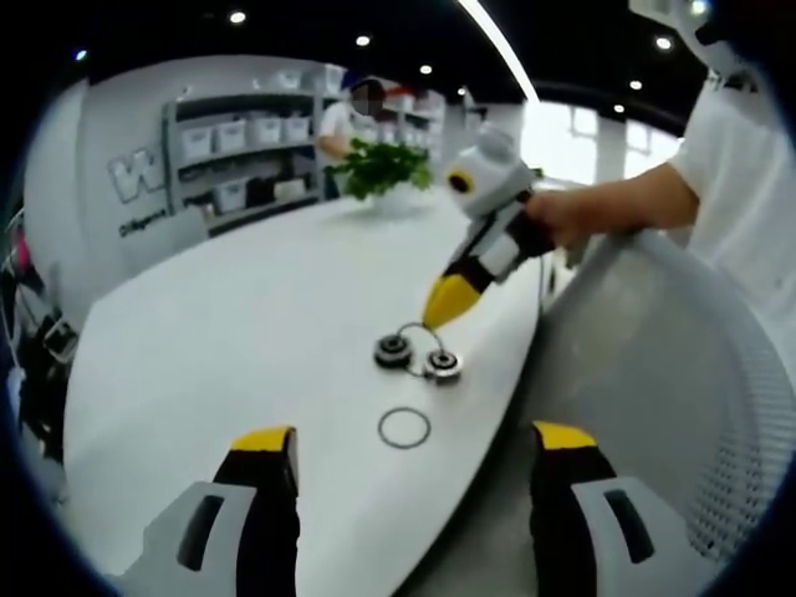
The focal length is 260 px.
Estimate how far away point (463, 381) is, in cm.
26.1
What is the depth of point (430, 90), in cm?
336.0
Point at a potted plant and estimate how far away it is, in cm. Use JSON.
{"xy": [374, 168], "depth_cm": 81.0}
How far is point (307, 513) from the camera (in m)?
0.14
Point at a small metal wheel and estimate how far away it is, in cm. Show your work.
Position in the image: (393, 348)
Endpoints: (374, 351), (412, 351)
Span in pixels = 412 − 374 = 38 px
True span ≈ 3.9 cm
Distance = focal length × true span ÷ span in pixels = 260 × 3.9 ÷ 38 = 26.7 cm
